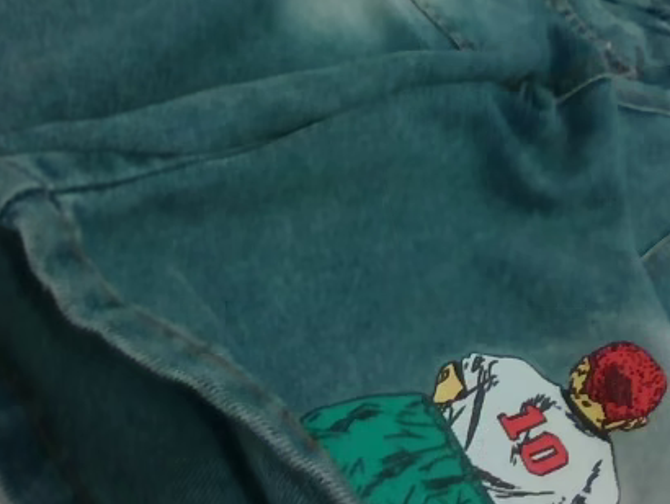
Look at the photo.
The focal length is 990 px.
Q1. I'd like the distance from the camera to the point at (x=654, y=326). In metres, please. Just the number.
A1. 0.338

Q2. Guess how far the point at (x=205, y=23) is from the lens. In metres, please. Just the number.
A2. 0.309

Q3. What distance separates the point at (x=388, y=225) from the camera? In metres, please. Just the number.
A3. 0.310

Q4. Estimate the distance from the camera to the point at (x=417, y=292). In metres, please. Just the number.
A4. 0.301

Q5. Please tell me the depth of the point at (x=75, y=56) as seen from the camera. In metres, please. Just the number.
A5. 0.269

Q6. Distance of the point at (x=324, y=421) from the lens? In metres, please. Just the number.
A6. 0.247

